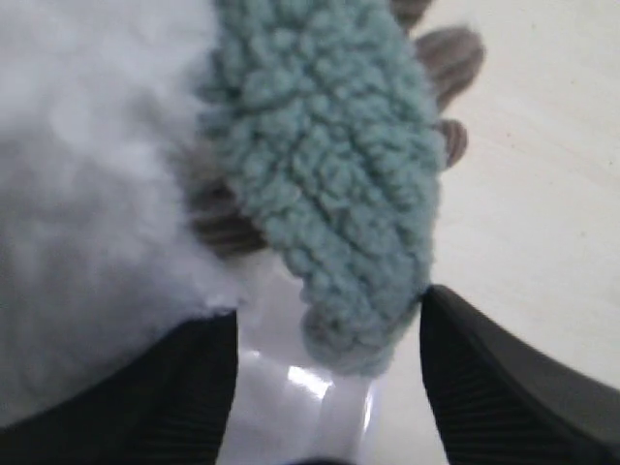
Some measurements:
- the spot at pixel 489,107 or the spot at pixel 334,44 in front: The spot at pixel 334,44.
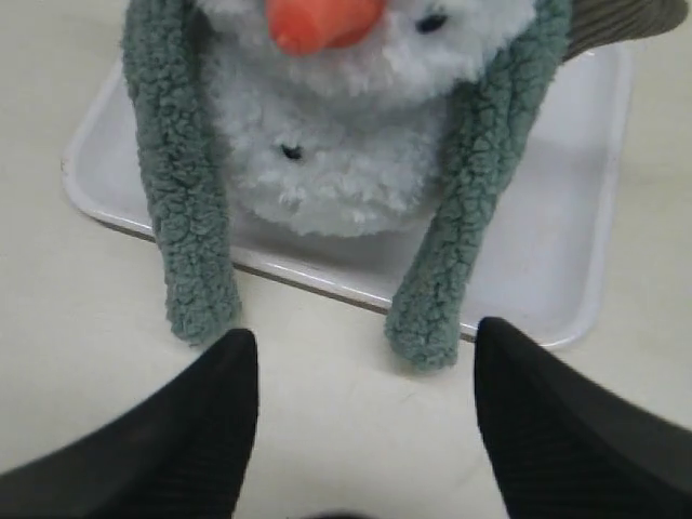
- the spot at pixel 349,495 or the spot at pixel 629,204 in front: The spot at pixel 349,495.
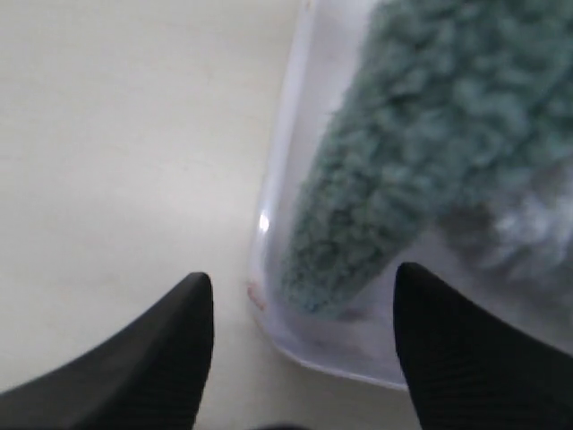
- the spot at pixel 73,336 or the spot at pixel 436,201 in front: The spot at pixel 436,201.
